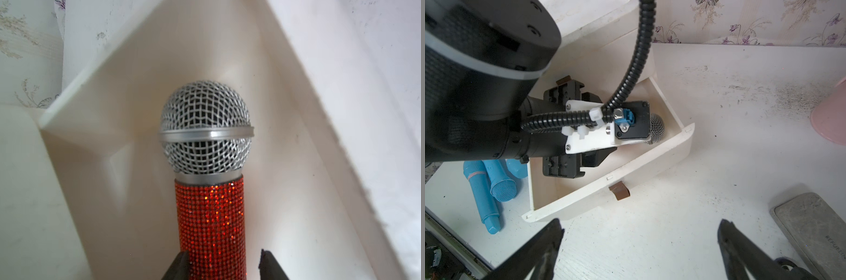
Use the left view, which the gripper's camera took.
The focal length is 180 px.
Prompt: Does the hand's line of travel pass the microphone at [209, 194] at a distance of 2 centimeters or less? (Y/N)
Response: N.

